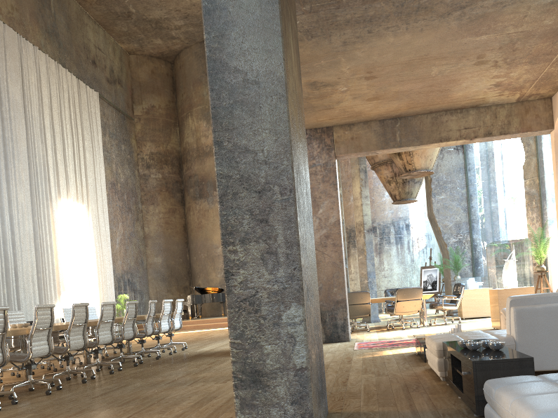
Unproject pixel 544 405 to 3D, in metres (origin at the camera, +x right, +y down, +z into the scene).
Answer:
(1.05, 0.77, 2.39)

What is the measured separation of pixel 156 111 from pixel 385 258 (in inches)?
453

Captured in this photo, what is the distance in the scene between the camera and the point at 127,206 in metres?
24.4

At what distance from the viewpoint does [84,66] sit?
875 inches

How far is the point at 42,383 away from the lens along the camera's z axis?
666cm

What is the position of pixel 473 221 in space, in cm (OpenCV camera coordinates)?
(808, 58, 2622)

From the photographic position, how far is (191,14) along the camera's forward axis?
2406 centimetres

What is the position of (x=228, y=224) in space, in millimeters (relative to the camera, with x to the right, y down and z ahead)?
(-286, 91, 3518)

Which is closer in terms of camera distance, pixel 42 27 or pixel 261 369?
pixel 261 369

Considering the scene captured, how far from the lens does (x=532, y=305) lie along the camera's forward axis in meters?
5.49

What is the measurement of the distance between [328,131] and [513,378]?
8585 mm

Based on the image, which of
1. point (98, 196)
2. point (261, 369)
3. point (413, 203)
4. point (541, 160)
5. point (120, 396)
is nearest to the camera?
point (261, 369)

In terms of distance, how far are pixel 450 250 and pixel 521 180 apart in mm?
24645

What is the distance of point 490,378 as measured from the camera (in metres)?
3.84

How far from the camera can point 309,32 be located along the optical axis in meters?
7.44

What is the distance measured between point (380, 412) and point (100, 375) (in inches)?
206

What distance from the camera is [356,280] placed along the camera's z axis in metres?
24.3

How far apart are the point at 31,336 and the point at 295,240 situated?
443 centimetres

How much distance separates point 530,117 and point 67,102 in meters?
14.3

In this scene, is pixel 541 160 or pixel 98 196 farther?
pixel 541 160

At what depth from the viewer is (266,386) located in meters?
3.37

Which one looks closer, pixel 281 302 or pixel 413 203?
pixel 281 302

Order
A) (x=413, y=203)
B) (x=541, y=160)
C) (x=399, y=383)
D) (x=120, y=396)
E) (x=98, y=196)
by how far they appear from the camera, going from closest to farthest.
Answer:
(x=399, y=383), (x=120, y=396), (x=98, y=196), (x=541, y=160), (x=413, y=203)
